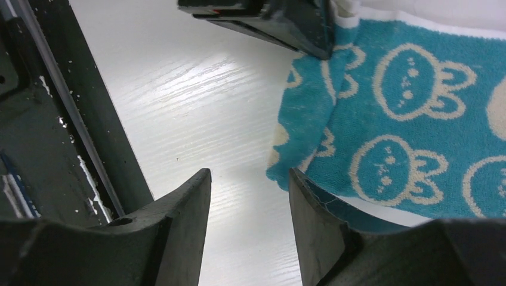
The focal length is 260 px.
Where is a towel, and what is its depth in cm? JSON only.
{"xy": [391, 132], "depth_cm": 18.0}
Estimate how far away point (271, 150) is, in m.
0.195
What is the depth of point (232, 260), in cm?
21.6
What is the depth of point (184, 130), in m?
0.204
